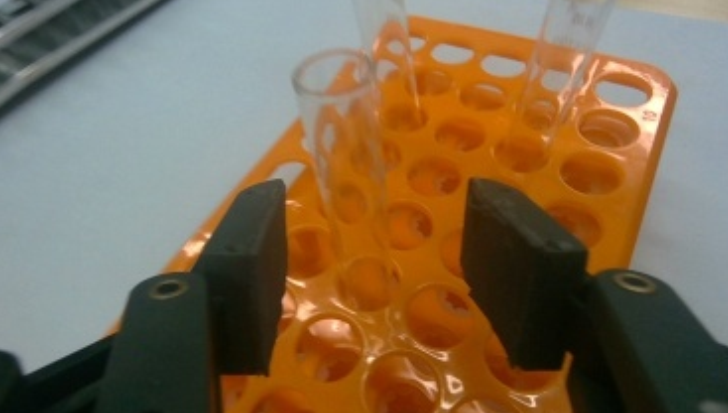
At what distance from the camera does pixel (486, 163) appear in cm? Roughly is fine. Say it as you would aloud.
fifteen centimetres

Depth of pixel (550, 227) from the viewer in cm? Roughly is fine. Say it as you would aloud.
eight centimetres

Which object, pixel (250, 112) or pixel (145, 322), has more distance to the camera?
pixel (250, 112)

